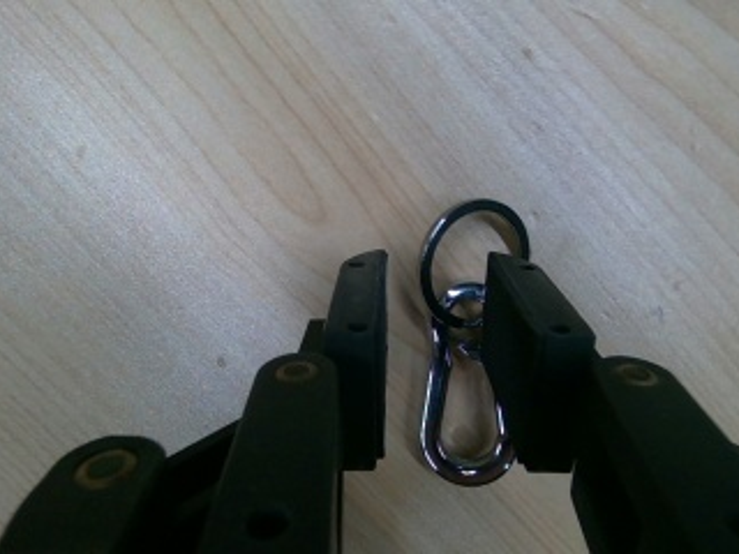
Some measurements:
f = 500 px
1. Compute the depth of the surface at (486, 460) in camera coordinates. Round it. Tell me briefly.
The surface at (486, 460) has a depth from the camera of 12 centimetres.
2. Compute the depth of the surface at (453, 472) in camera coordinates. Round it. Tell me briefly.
The surface at (453, 472) has a depth from the camera of 12 centimetres.
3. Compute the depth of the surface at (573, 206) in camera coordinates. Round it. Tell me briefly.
The surface at (573, 206) has a depth from the camera of 12 centimetres.
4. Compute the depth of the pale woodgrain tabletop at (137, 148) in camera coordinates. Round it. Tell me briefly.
The pale woodgrain tabletop at (137, 148) has a depth from the camera of 11 centimetres.
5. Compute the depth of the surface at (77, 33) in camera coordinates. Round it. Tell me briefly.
The surface at (77, 33) has a depth from the camera of 11 centimetres.
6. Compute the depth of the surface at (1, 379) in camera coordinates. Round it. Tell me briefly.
The surface at (1, 379) has a depth from the camera of 12 centimetres.
